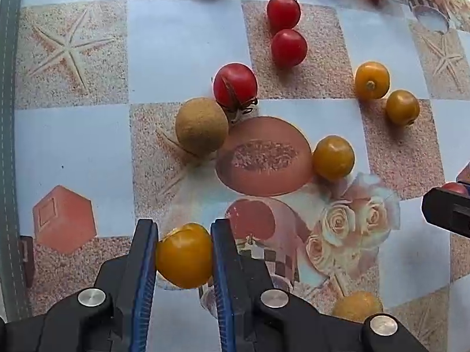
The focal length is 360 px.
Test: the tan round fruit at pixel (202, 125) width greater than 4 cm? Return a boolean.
False
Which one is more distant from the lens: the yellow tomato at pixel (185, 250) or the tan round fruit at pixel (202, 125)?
tan round fruit
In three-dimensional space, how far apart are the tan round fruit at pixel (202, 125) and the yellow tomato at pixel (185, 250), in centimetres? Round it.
6
